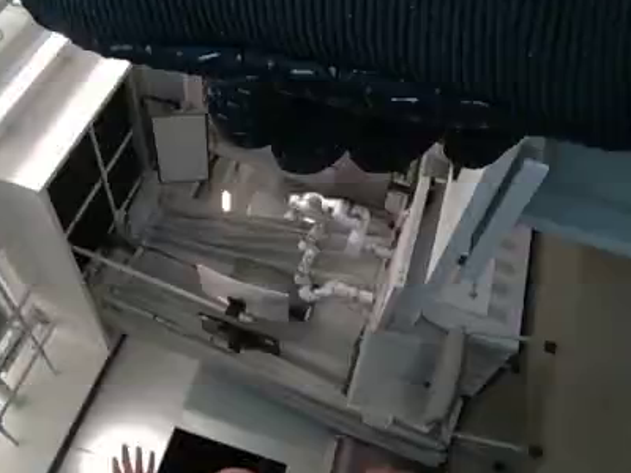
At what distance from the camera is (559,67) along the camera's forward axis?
0.07 meters

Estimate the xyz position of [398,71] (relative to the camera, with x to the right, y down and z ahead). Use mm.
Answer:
(10, -21, 80)

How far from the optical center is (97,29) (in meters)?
0.09

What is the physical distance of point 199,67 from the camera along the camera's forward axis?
0.09m

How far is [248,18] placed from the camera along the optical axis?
3.29 inches

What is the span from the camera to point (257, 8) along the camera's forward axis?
0.08 meters

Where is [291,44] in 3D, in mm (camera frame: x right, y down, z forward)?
(-3, -25, 84)

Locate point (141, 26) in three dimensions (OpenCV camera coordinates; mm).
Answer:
(-25, -30, 90)

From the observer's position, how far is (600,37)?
2.69 inches

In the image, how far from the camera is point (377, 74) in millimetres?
81

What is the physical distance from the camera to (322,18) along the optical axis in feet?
0.26

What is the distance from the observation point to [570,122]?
75 mm
